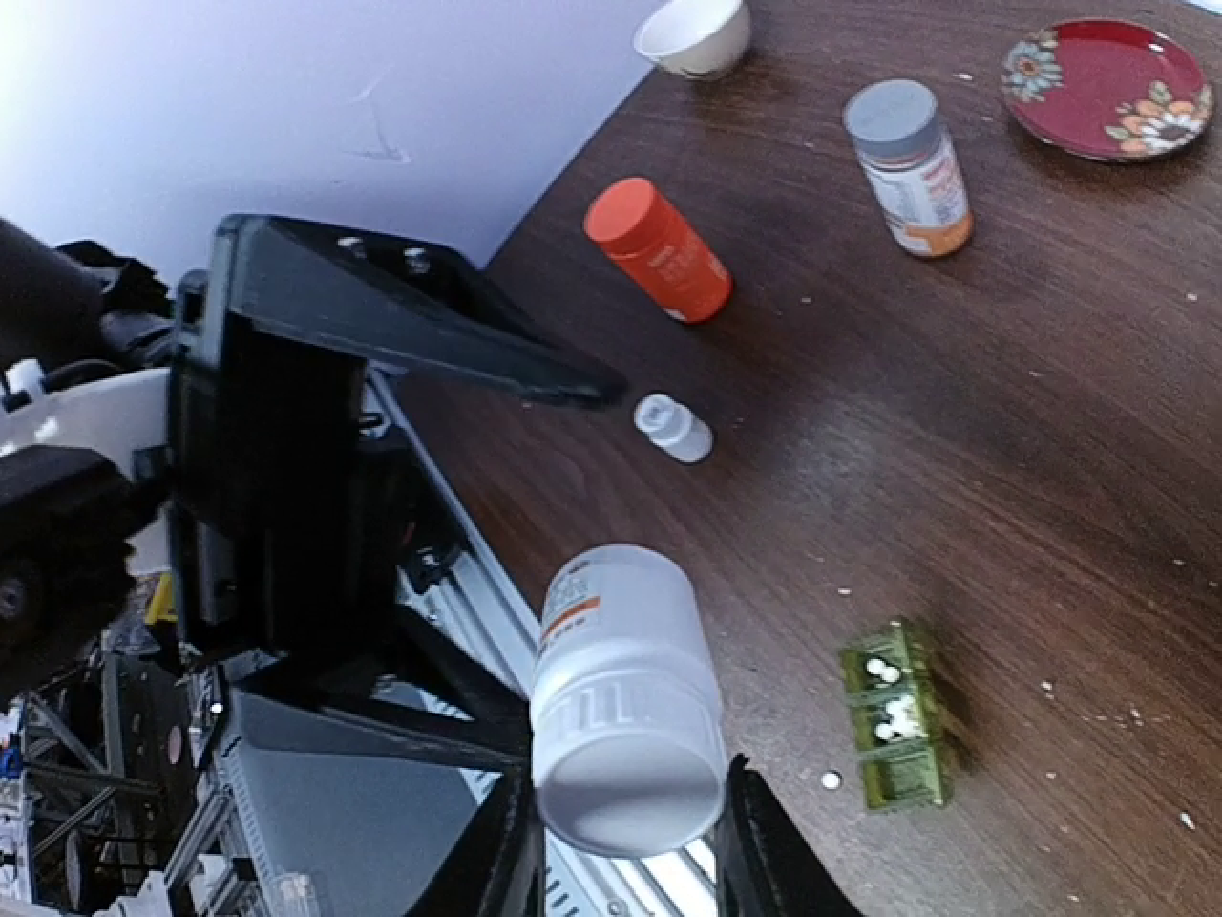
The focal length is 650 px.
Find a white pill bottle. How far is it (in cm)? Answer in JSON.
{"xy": [619, 698], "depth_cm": 8.9}
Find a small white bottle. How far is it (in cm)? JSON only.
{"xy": [673, 428], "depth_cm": 39.0}
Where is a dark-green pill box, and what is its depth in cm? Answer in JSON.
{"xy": [894, 715], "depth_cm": 28.6}
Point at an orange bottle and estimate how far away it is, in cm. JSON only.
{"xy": [659, 249], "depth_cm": 39.6}
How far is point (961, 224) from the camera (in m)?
0.342
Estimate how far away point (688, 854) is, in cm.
32.1
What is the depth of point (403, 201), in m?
0.639
